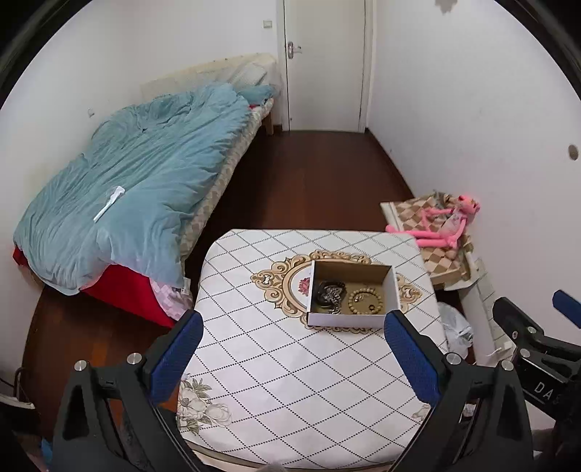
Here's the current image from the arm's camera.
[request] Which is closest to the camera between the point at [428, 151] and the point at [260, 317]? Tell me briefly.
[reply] The point at [260, 317] is closer.
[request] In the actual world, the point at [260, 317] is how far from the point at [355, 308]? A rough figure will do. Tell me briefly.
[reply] It's about 21 centimetres.
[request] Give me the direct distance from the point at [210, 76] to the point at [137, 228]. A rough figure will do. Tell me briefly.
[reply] Best guess: 208 centimetres.
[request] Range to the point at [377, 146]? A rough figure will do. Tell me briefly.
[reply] 193 centimetres, roughly.
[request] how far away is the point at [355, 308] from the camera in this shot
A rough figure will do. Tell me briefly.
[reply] The camera is 46 centimetres from the point at [355, 308].
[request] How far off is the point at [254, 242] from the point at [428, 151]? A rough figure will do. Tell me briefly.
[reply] The distance is about 116 centimetres.
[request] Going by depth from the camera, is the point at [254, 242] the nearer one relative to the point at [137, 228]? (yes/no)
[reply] No
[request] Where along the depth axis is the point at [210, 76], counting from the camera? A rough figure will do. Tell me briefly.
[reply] Approximately 163 centimetres.
